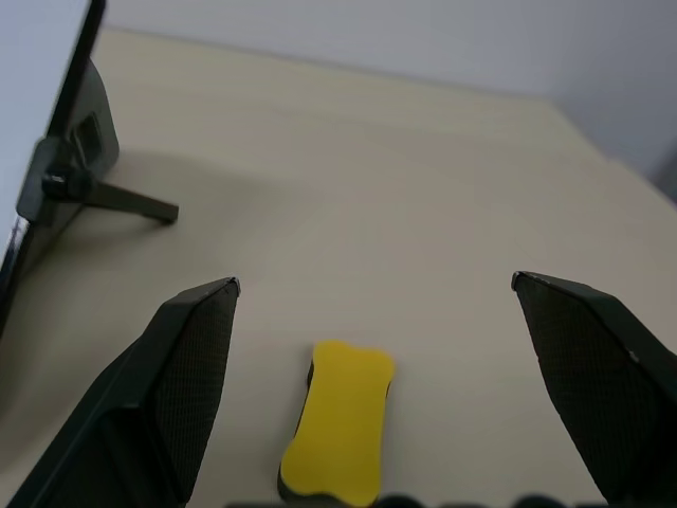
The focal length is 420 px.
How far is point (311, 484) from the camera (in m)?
0.156
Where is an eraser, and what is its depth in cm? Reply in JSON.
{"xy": [341, 421], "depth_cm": 17.6}
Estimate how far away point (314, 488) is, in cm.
15.5
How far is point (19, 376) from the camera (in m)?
0.176
